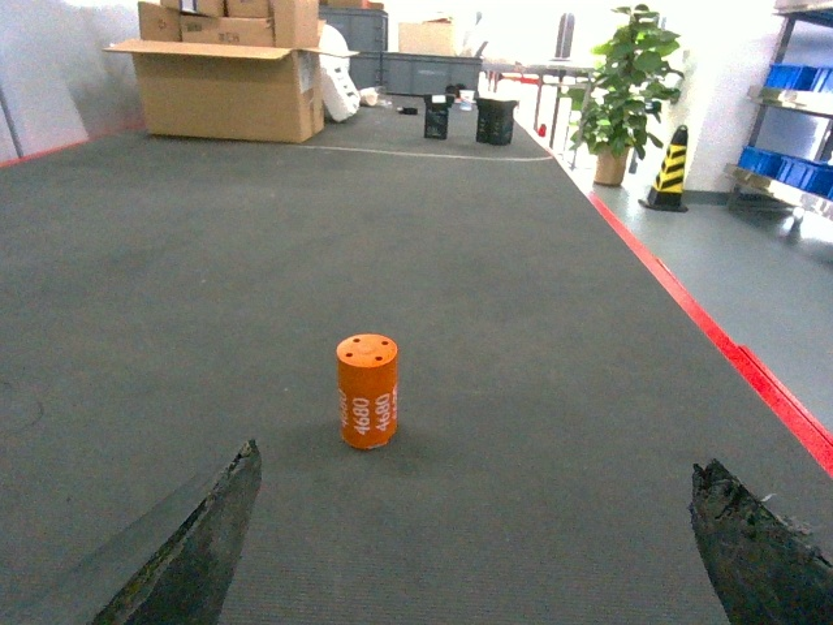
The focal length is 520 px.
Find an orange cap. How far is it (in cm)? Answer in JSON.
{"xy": [368, 391], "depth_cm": 36.7}
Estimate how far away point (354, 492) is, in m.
0.354
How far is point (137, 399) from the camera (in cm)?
43.6
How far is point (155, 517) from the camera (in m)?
0.077
